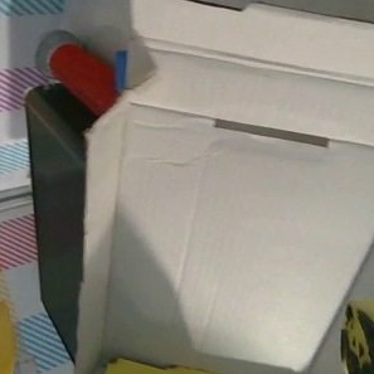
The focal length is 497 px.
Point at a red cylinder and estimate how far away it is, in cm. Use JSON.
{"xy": [81, 77], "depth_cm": 43.8}
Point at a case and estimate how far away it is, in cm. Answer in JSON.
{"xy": [55, 202], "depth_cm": 47.7}
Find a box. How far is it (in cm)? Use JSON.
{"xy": [262, 214], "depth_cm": 23.5}
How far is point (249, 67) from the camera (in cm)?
18.9
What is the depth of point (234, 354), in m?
0.293
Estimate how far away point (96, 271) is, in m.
0.259
